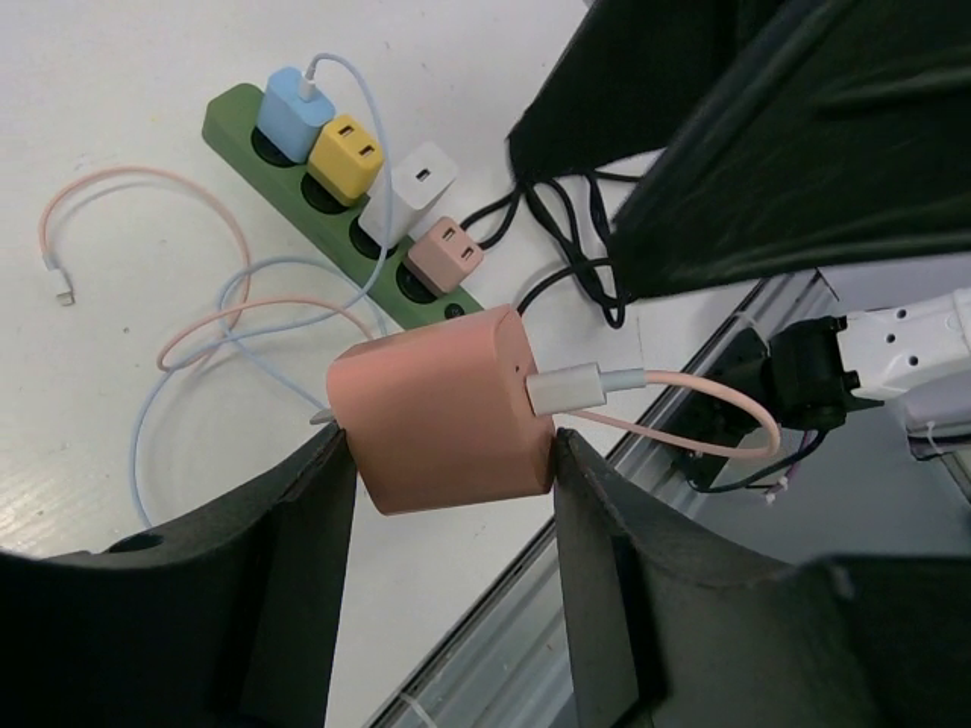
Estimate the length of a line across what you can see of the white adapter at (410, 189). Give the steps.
Actual size: about 7.5 cm
Opposite edges: (367, 233), (445, 155)
Apparent size = sqrt((445 - 367)^2 + (233 - 155)^2) = 110 px
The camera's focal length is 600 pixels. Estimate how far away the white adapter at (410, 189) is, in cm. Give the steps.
Depth = focal length * actual size / apparent size = 600 * 7.5 / 110 = 40.9 cm
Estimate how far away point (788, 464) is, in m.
0.583
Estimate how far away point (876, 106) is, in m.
0.079
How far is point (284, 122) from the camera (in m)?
0.382
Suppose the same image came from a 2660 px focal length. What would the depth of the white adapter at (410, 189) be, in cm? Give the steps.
Depth = focal length * actual size / apparent size = 2660 * 7.5 / 110 = 181.4 cm
